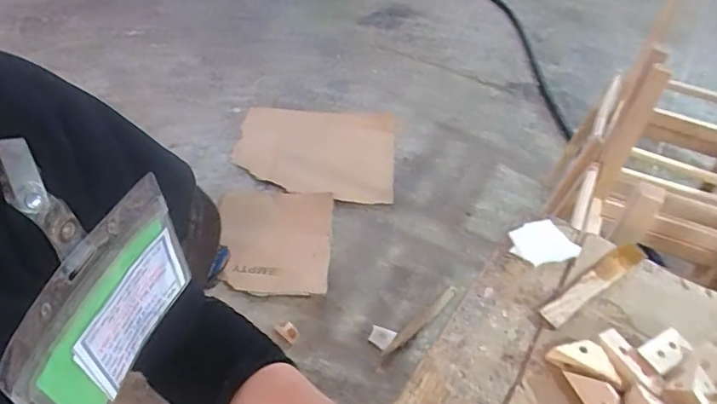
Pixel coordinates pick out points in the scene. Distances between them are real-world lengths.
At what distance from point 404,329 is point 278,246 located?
1.887 ft

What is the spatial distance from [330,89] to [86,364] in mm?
2402

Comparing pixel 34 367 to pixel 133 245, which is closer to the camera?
pixel 34 367

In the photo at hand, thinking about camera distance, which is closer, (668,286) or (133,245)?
(133,245)

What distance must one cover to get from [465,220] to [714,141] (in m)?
0.92

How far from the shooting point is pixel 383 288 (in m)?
1.71

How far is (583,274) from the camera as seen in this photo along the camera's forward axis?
740 mm

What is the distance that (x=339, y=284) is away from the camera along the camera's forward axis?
5.623 ft

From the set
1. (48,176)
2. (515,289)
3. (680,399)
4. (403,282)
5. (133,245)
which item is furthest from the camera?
(403,282)

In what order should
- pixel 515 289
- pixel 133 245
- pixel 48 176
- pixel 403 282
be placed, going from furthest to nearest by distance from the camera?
1. pixel 403 282
2. pixel 515 289
3. pixel 133 245
4. pixel 48 176

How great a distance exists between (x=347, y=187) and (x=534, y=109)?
125.7cm

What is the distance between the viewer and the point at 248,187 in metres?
2.03

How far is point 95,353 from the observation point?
0.712 ft

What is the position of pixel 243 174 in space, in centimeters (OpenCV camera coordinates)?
(-47.2, -11.4, 205.7)

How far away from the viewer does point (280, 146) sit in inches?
84.92

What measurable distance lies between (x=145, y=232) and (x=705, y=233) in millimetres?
1548

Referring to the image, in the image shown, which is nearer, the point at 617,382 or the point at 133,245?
the point at 133,245

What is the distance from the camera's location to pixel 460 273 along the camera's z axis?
1.74 metres

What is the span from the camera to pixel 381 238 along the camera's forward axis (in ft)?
6.06

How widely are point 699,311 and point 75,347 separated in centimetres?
80.8

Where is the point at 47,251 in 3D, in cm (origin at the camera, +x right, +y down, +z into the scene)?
(-11.6, 1.8, 18.6)

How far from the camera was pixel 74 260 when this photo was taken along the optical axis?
7.64 inches

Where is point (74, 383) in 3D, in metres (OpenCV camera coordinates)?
(-0.117, 0.075, 0.207)
